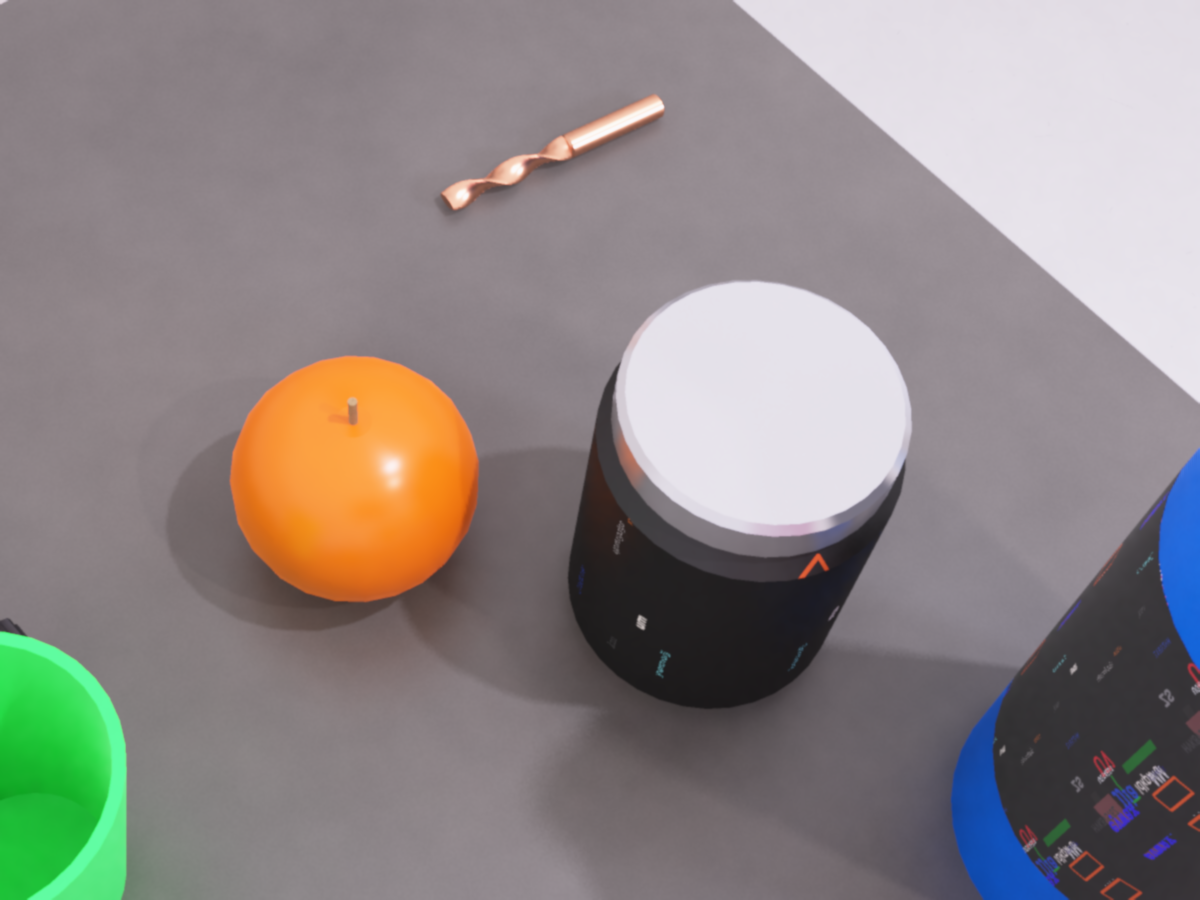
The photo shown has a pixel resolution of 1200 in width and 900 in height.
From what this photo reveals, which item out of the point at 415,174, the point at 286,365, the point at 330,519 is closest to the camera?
the point at 330,519

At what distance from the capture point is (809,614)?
44.3cm

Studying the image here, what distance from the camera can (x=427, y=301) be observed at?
0.55m

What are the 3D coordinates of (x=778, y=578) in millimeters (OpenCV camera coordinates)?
(43, 31, 416)

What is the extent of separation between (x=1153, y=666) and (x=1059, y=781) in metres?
0.06

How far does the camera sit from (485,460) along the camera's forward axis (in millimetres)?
527

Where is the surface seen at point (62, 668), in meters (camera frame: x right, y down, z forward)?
(-0.124, 0.050, 0.398)

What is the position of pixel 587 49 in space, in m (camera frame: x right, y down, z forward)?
(-0.004, -0.142, 0.614)

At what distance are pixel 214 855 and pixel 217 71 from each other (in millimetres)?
273

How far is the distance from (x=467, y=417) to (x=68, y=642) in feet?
0.44

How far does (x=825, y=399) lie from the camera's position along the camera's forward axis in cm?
41.9

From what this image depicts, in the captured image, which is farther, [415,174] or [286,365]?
[415,174]

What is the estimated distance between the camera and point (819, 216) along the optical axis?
587mm

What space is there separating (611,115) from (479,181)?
0.178ft

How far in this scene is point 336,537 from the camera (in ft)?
1.49

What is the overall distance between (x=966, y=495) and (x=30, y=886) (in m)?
0.29

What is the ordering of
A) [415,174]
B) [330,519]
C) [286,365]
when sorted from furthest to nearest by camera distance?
[415,174], [286,365], [330,519]

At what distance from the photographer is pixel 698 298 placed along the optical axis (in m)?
0.43

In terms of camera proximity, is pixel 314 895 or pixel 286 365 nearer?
pixel 314 895

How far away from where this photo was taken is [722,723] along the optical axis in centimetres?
49.2

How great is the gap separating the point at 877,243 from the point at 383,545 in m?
0.22

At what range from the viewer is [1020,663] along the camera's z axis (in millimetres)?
511
